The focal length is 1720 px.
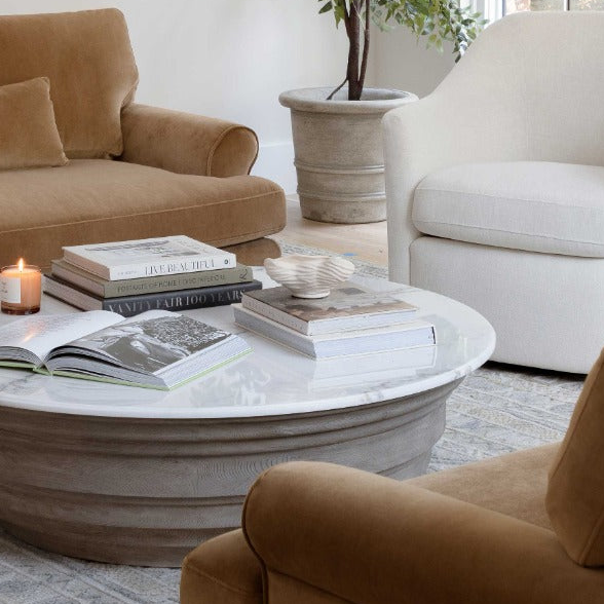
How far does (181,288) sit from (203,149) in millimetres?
1536

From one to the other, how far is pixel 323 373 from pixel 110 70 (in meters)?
2.41

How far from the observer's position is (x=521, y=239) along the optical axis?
423 centimetres

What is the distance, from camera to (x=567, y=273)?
417 cm

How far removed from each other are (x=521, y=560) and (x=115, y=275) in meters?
1.83

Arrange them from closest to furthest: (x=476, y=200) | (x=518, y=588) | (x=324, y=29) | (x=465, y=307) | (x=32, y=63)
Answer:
(x=518, y=588) < (x=465, y=307) < (x=476, y=200) < (x=32, y=63) < (x=324, y=29)

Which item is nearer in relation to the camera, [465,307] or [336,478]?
[336,478]

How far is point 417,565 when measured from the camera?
1.86m

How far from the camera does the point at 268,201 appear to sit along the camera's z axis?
4.87 meters

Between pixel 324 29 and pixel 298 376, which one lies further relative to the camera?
pixel 324 29

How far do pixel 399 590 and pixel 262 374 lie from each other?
1.23 metres

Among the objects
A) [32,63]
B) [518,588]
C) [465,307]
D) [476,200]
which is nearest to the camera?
[518,588]

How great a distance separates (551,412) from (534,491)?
6.00 ft

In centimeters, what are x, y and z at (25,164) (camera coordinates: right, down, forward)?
(-79, -39, 495)

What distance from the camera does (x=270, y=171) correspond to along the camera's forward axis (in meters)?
6.69

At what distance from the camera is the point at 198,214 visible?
15.4 feet

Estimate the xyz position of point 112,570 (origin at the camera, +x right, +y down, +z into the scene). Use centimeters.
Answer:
(-35, 49, 315)

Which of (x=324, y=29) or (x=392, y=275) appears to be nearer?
(x=392, y=275)

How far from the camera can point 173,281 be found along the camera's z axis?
3515 millimetres

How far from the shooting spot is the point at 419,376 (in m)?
3.07

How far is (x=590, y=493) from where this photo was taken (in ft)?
5.65

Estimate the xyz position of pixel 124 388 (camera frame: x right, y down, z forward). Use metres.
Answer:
(-0.31, 0.15, 3.01)

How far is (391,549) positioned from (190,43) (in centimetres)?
462
